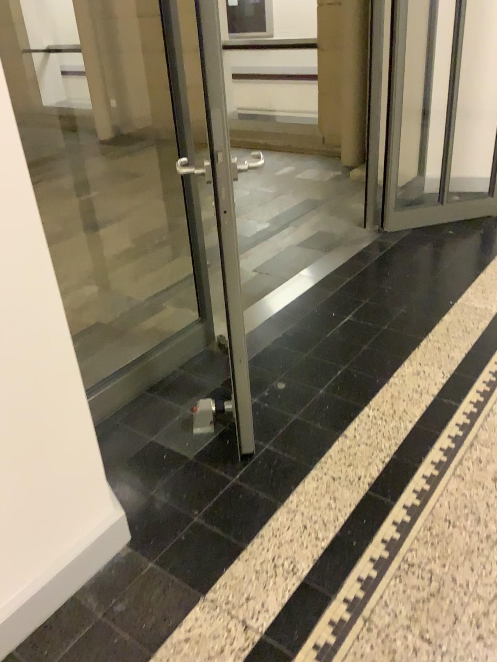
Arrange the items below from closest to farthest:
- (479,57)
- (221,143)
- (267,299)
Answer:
(221,143), (267,299), (479,57)

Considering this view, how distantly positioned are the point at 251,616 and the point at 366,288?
203 cm

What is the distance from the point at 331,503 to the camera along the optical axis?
1.94 m

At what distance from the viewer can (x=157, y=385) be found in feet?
8.52

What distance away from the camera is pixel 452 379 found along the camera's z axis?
2474 mm

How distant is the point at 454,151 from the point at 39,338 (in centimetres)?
380

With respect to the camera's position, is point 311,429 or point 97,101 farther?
point 311,429

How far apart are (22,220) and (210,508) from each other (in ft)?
3.70

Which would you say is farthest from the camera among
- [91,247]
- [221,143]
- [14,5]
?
[91,247]

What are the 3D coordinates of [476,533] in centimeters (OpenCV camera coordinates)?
(69, 62, 179)

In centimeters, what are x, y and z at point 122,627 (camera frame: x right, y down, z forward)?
(-34, 80, 161)

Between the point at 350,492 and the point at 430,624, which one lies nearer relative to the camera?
the point at 430,624

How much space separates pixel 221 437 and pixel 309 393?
17.4 inches

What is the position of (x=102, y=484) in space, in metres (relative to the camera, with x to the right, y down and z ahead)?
(-0.43, 0.45, 1.73)

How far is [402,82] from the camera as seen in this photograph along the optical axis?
4059mm

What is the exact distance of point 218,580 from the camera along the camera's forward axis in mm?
1718

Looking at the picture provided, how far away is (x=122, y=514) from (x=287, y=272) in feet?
6.52

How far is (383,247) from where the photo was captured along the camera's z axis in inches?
147

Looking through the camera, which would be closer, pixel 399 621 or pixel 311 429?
pixel 399 621

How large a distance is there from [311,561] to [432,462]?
60 centimetres

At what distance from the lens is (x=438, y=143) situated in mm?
4296

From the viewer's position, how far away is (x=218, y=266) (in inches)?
68.6

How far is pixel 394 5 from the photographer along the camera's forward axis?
10.6ft
